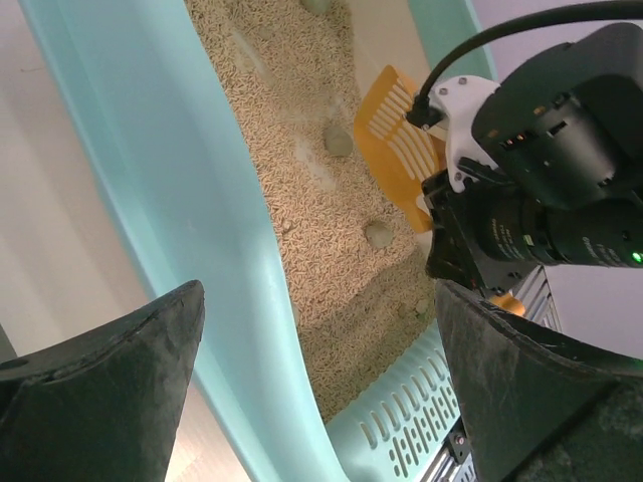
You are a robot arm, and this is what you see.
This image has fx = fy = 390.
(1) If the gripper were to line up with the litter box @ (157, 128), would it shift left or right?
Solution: left
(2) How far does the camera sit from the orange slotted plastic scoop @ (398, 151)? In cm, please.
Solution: 34.4 centimetres
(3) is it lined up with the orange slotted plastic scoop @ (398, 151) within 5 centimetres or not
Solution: no
